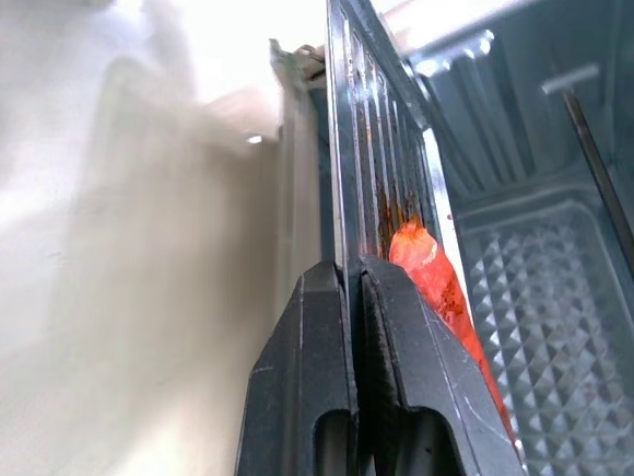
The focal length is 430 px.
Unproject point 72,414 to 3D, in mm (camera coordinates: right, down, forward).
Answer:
(-76, 55, 135)

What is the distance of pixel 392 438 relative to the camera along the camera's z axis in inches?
2.38

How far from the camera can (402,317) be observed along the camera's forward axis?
0.069 meters

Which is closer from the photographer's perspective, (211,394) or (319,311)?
(319,311)

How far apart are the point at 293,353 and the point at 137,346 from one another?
11.7cm

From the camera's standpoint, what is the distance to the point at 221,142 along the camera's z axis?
0.238m

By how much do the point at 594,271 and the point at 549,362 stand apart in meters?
0.059

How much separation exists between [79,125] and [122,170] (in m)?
0.023

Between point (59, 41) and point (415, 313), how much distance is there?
174mm

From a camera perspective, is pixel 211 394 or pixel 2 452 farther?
pixel 211 394

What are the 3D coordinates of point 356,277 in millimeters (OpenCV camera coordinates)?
(8, 8, 90)

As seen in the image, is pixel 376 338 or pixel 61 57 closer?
pixel 376 338

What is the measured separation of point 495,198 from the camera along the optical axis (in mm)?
287

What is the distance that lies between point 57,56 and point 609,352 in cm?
30.3

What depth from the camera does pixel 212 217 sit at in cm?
21.6

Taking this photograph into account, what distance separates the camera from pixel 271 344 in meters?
0.068

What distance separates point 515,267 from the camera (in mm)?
272

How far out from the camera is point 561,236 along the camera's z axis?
0.263 m

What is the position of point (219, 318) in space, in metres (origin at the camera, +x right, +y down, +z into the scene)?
(-0.045, 0.037, 0.200)

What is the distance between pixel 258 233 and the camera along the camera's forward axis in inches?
9.49

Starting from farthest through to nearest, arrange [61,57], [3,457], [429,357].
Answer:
[61,57]
[3,457]
[429,357]

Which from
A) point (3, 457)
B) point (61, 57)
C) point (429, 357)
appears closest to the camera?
point (429, 357)

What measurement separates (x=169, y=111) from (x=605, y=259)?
0.252 m
